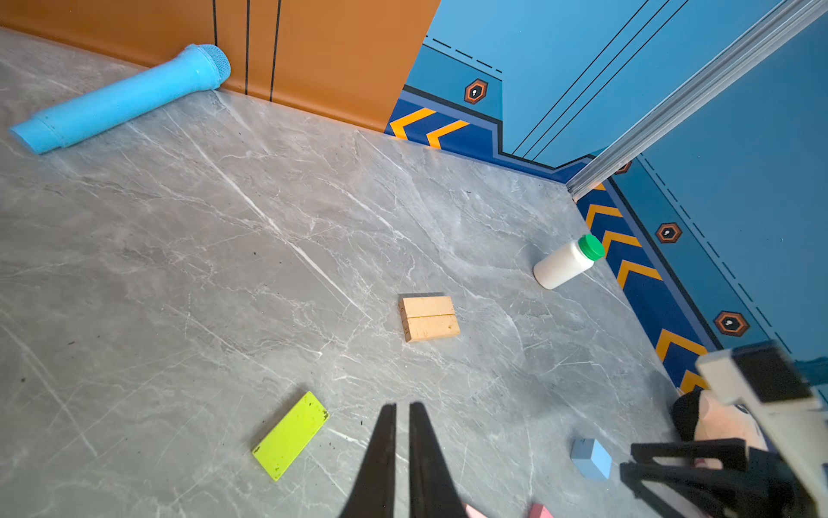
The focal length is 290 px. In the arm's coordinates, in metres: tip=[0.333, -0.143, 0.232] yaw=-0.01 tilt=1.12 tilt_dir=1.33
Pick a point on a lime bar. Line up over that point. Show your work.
Lime bar: at (292, 435)
Going straight down, the gripper lands at: (294, 452)
Gap right in the image ≈ -0.004 m
Gap up in the image ≈ 0.012 m
Image right, in the arm's axes = (cos(yaw), sin(yaw)) = (cos(-0.01), sin(-0.01)) = (1.000, -0.010)
Image up, in the arm's axes = (-sin(yaw), cos(yaw)) = (0.010, 1.000)
Move = gap right × image right + gap up × image up = -0.004 × (1.000, -0.010) + 0.012 × (0.010, 1.000) = (-0.004, 0.012) m
Goal = tip + move = (0.333, -0.143) + (-0.004, 0.012) = (0.329, -0.131) m
Distance to move = √((-0.004)² + 0.012²) = 0.013 m
Already lined up (within 0.02 m)? 0.013 < 0.02, so yes
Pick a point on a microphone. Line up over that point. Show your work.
Microphone: at (121, 96)
Going straight down, the gripper lands at: (294, 452)
Gap right in the image ≈ -0.244 m
Gap up in the image ≈ 0.300 m
Image right, in the arm's axes = (cos(yaw), sin(yaw)) = (cos(-0.01), sin(-0.01)) = (1.000, -0.010)
Image up, in the arm's axes = (-sin(yaw), cos(yaw)) = (0.010, 1.000)
Move = gap right × image right + gap up × image up = -0.244 × (1.000, -0.010) + 0.300 × (0.010, 1.000) = (-0.241, 0.302) m
Goal = tip + move = (0.333, -0.143) + (-0.241, 0.302) = (0.092, 0.159) m
Distance to move = √((-0.241)² + 0.302²) = 0.386 m
Already lined up (within 0.02 m)? 0.386 ≥ 0.02, so no
